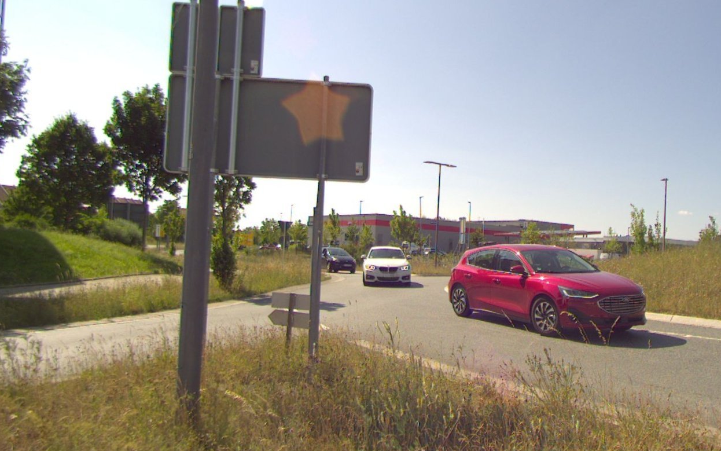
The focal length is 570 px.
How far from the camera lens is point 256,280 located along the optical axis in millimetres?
17383

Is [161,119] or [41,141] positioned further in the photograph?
[41,141]

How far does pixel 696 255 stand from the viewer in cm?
1583

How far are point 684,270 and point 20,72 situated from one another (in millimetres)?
18841

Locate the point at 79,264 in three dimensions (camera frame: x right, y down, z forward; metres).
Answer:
(-8.97, 1.20, 19.55)

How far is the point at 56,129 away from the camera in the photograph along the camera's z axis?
44.0m

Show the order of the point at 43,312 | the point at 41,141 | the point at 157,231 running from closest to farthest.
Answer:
1. the point at 43,312
2. the point at 41,141
3. the point at 157,231

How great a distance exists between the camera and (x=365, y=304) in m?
12.9

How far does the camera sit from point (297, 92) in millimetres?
5448

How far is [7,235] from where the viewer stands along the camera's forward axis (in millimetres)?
20736

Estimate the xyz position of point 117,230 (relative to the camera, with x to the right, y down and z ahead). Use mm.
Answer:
(-15018, 328, 37607)

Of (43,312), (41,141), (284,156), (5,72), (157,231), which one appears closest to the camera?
(284,156)

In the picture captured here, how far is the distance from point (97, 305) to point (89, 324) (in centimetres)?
190

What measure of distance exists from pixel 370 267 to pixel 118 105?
48.9 ft

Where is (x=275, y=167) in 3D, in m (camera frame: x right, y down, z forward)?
(-0.78, -0.53, 5.49)

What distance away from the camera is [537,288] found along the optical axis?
899cm

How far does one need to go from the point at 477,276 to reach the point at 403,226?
57917 mm

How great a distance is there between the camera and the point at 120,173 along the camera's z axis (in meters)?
27.9

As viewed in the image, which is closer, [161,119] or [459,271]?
[161,119]

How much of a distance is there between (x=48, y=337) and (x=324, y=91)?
19.1ft

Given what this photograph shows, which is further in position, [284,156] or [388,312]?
[388,312]

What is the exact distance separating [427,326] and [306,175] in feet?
16.1

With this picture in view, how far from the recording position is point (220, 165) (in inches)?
214
